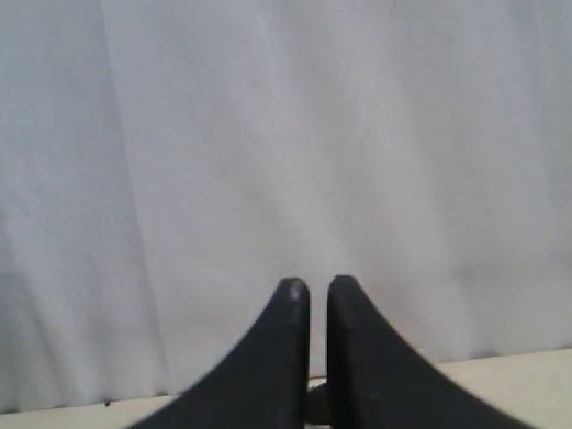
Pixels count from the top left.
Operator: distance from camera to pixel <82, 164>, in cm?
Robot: About 74.9 cm
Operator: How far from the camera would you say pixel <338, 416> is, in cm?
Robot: About 9.9 cm
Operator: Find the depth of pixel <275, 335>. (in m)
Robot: About 0.090 m
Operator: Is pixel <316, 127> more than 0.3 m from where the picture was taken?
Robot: Yes
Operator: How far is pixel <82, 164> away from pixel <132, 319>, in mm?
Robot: About 232 mm
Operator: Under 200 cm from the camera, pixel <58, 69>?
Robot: Yes
